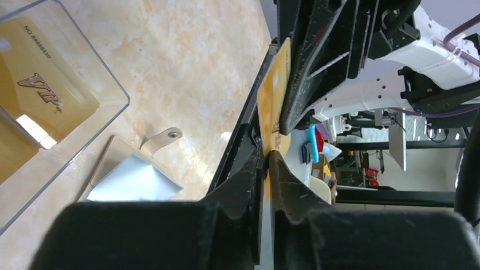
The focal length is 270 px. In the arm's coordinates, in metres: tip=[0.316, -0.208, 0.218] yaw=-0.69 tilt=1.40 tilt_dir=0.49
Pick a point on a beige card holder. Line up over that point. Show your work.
Beige card holder: pixel (120, 149)
Spot straight below the gripper: (52, 169)
Error right in the picture: about 0.065 m
Error up in the picture: about 0.029 m
Picture right, in the arm's axes = (cos(yaw), sin(yaw)) = (cos(-0.69), sin(-0.69)) = (0.771, -0.637)
Picture up, in the arm's axes = (-sin(yaw), cos(yaw)) = (0.637, 0.771)
Move = error right * picture right + error up * picture up = 0.065 * (0.771, -0.637) + 0.029 * (0.637, 0.771) = (0.069, -0.019) m
Target = tip + move = (0.316, -0.208) + (0.069, -0.019) = (0.385, -0.227) m
Length of the move = sqrt(0.069^2 + (-0.019)^2) = 0.072 m
Lined up before the move (within 0.02 m)? 0.072 >= 0.02, so no
